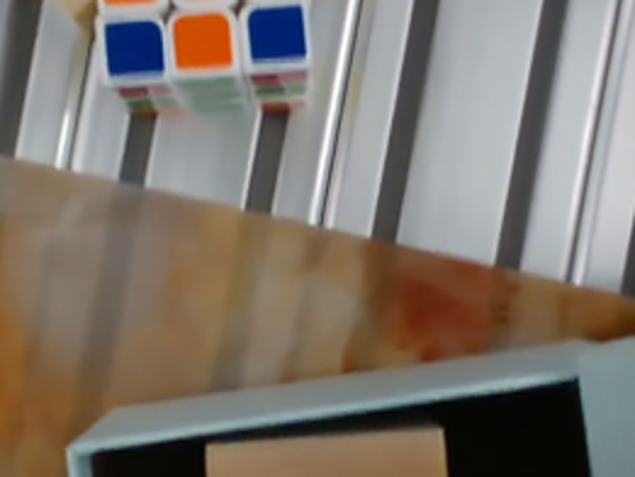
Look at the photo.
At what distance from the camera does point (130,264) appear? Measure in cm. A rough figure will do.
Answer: 33 cm
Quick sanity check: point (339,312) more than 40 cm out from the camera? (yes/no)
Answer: No
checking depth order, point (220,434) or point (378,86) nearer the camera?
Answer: Point (220,434)
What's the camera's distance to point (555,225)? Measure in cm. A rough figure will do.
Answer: 34 cm
